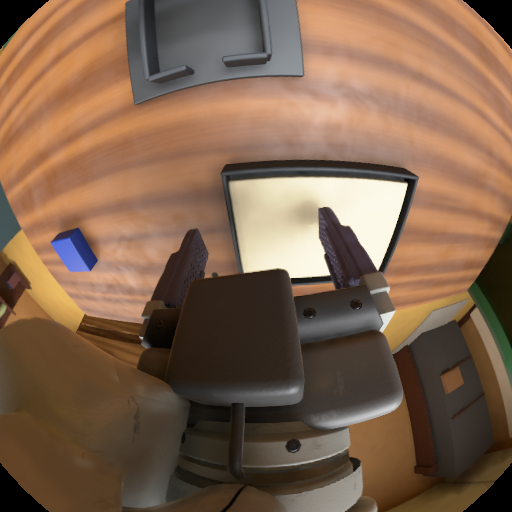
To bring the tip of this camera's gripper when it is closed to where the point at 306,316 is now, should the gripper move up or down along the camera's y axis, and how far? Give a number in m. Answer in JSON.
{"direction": "down", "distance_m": 0.040}

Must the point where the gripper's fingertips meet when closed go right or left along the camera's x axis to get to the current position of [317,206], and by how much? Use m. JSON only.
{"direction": "right", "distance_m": 0.050}

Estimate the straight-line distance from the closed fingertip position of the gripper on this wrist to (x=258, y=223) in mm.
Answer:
19

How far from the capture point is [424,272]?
250 millimetres

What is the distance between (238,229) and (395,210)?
0.16 m

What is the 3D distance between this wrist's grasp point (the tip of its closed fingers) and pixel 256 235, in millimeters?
25

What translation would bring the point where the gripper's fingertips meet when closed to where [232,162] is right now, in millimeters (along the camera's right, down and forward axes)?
(-23, -61, 0)

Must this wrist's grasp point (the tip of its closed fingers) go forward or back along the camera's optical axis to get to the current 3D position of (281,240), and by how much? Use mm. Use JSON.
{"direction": "forward", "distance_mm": 28}

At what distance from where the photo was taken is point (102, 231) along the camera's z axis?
201mm

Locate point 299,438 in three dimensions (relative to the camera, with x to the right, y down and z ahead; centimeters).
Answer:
(1.1, 4.5, 3.3)

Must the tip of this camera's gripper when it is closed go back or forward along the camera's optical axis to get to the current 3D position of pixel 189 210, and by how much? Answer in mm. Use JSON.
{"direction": "forward", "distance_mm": 31}

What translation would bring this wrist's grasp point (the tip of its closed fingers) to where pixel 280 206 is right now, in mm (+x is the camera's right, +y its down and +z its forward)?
(18, -22, 5)

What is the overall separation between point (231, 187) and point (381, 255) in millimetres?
179

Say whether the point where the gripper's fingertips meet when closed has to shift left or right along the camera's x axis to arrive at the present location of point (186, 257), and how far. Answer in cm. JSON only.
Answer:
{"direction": "left", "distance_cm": 4.9}

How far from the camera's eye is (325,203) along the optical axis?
0.521ft

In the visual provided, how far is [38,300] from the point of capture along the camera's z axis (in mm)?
1872

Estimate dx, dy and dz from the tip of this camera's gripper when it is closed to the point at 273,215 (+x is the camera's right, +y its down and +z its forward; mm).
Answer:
(12, -16, 11)

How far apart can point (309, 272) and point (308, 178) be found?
10.7 centimetres

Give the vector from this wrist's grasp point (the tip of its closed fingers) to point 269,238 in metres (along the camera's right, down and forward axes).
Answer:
(0.010, 0.003, 0.027)

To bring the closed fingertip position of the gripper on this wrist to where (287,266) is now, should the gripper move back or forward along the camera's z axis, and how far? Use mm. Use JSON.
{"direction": "forward", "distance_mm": 51}
